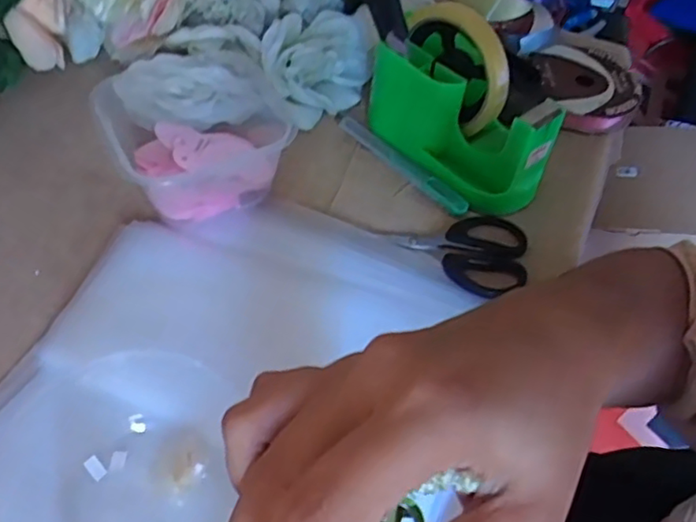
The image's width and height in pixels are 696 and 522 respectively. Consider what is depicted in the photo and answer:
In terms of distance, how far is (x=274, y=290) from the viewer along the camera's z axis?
0.40 meters

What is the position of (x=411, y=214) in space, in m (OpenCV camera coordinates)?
(0.046, -0.033, 0.448)

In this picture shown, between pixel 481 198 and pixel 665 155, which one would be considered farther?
pixel 665 155

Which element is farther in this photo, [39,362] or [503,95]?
[503,95]

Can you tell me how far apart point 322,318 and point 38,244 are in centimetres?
19.9

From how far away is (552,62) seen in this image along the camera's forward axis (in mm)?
542

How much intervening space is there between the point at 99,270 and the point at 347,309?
15.8 centimetres

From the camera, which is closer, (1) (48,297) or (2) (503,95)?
(1) (48,297)

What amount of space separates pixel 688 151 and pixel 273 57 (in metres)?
0.90

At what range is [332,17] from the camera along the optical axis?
0.49 m

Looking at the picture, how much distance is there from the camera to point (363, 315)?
39.5 cm

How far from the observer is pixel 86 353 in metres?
0.36

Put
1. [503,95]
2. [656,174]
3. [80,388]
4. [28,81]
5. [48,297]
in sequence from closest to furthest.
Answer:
[80,388] → [48,297] → [503,95] → [28,81] → [656,174]

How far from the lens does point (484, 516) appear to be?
0.17 metres

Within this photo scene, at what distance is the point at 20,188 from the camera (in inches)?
17.65

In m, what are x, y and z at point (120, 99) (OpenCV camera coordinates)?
(-0.169, -0.120, 0.465)

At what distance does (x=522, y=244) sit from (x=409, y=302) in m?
0.10

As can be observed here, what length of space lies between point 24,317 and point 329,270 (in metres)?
0.19

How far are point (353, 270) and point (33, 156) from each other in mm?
256

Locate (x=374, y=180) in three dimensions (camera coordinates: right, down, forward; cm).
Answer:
(1.9, -6.0, 47.0)

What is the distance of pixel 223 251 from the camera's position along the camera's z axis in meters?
0.41

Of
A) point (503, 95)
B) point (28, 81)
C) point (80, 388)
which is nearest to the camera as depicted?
point (80, 388)

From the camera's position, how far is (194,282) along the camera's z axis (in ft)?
1.30
